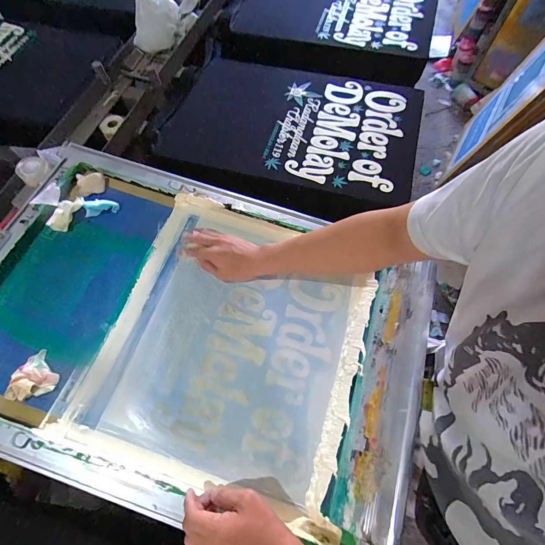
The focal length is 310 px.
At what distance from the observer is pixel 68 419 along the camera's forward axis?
47.8 cm

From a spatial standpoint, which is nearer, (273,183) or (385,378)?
(385,378)

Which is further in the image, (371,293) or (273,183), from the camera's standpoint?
(273,183)

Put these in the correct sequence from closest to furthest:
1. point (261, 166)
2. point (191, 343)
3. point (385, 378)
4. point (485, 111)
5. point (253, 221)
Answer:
point (385, 378) < point (191, 343) < point (253, 221) < point (261, 166) < point (485, 111)

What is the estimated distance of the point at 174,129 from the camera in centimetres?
80.4

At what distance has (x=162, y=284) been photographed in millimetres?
573

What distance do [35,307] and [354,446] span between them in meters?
0.57

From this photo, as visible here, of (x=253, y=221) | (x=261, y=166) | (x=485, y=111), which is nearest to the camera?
(x=253, y=221)

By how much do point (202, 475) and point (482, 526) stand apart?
350mm

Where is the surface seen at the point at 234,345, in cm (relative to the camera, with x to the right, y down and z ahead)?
(-6.5, 12.5, 53.1)

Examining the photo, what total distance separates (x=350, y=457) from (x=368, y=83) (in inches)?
35.34

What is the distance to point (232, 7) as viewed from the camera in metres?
1.15

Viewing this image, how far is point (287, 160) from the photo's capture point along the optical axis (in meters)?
0.75

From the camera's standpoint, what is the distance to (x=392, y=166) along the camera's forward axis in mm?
734

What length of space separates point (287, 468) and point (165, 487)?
0.17m

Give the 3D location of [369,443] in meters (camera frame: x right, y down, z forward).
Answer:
(0.135, 0.238, 0.431)

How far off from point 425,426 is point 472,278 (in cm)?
28.7

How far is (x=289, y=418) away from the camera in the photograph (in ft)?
1.62

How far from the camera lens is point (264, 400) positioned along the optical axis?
50.0 centimetres

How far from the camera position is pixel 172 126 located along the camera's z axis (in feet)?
2.64

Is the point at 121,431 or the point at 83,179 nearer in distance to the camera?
the point at 121,431

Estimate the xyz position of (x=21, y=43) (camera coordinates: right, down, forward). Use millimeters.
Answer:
(-823, -751, 1019)

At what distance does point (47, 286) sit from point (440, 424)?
675mm
